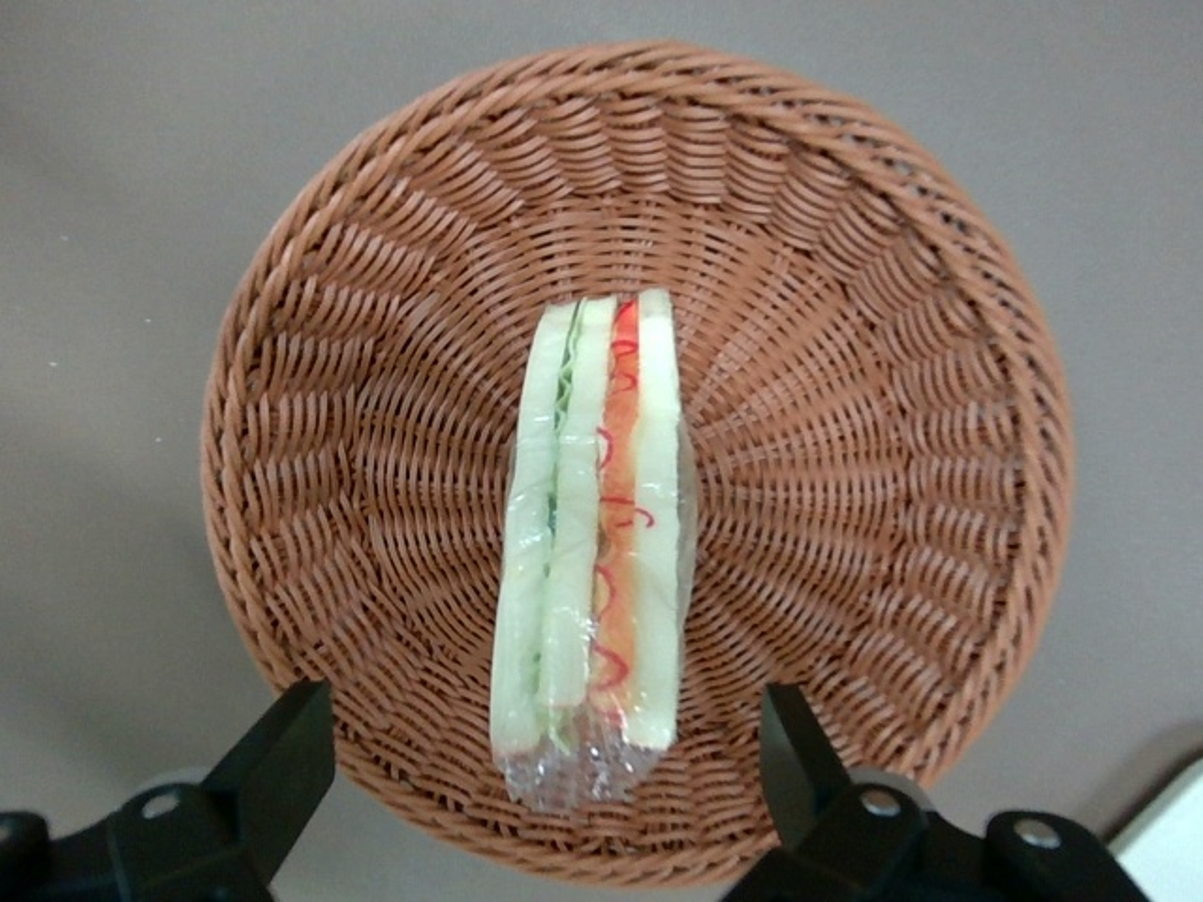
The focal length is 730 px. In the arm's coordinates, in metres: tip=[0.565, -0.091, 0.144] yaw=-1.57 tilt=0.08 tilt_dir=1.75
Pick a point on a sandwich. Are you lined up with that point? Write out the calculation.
Sandwich: at (593, 592)
Spot straight below the gripper: (565, 651)
Offset right in the image ≈ 0.006 m
Offset up in the image ≈ 0.011 m
Image right, in the arm's axes = (cos(yaw), sin(yaw)) = (cos(-1.57), sin(-1.57)) = (0.001, -1.000)
Image up, in the arm's axes = (-sin(yaw), cos(yaw)) = (1.000, 0.001)
Move = offset right * image right + offset up * image up = 0.006 * (0.001, -1.000) + 0.011 * (1.000, 0.001) = (0.011, -0.006) m
Target = tip + move = (0.565, -0.091) + (0.011, -0.006) = (0.576, -0.097) m
Distance to move = sqrt(0.011^2 + (-0.006)^2) = 0.013 m
Lined up (within 0.02 m)? 0.013 < 0.02, so yes
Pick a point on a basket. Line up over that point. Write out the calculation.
Basket: at (339, 378)
Spot straight below the gripper: (565, 651)
Offset right in the image ≈ -0.098 m
Offset up in the image ≈ 0.062 m
Image right, in the arm's axes = (cos(yaw), sin(yaw)) = (cos(-1.57), sin(-1.57)) = (0.001, -1.000)
Image up, in the arm's axes = (-sin(yaw), cos(yaw)) = (1.000, 0.001)
Move = offset right * image right + offset up * image up = -0.098 * (0.001, -1.000) + 0.062 * (1.000, 0.001) = (0.062, 0.098) m
Target = tip + move = (0.565, -0.091) + (0.062, 0.098) = (0.627, 0.007) m
Distance to move = sqrt(0.062^2 + 0.098^2) = 0.116 m
Lined up to begin with (within 0.02 m)? 0.116 >= 0.02, so no
